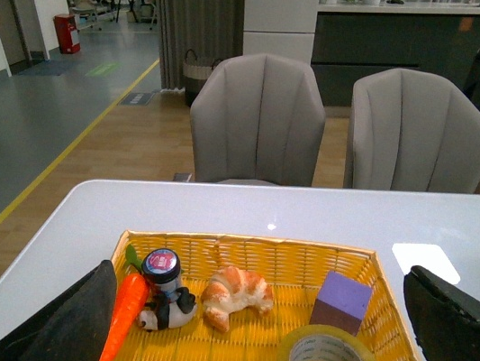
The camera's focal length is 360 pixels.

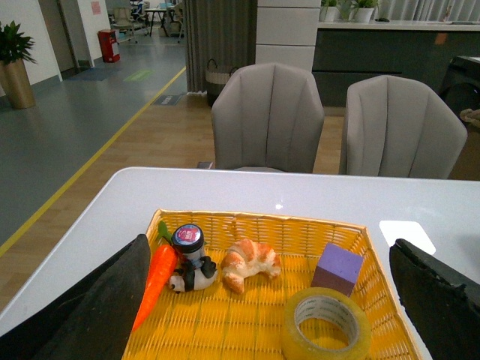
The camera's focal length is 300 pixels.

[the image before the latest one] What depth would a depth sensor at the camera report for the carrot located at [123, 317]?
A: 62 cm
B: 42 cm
B
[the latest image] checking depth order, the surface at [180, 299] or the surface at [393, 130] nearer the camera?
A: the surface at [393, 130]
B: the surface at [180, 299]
B
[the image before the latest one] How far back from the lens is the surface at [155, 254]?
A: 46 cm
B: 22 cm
A
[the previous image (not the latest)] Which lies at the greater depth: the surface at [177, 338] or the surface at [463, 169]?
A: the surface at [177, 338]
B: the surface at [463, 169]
B
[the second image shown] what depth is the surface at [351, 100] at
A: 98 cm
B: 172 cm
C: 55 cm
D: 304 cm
A
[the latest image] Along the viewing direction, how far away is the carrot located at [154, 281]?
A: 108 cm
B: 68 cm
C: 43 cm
C
